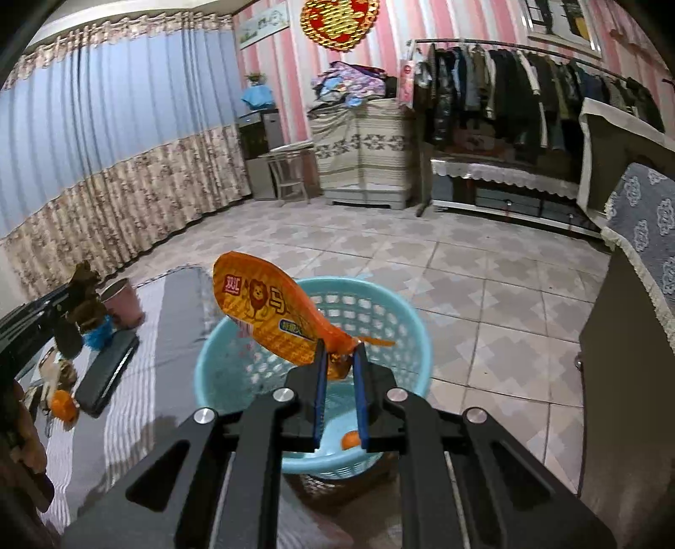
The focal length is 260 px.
At which pixel can you see the light blue basket, and how far away, in m?
(401, 313), 0.29 m
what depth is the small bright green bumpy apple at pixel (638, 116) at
not visible
Tell me the distance from the viewpoint to the orange snack wrapper at pixel (262, 308).
approx. 0.18 m
Would the tiled floor at pixel (485, 275) be farther from the viewpoint than the spot at (512, 165)? Yes or no?
no
